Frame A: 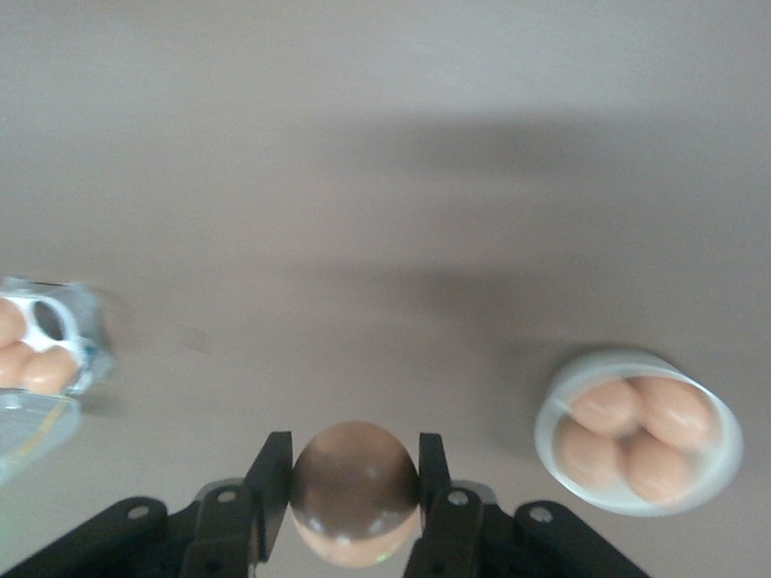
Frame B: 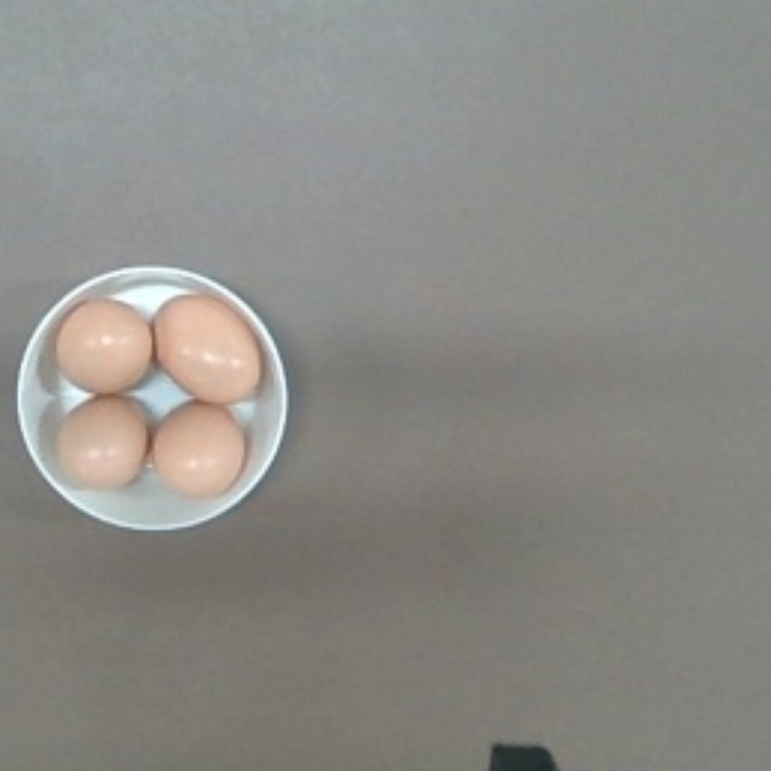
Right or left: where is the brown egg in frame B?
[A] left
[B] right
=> [A]
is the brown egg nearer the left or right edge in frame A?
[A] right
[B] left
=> [A]
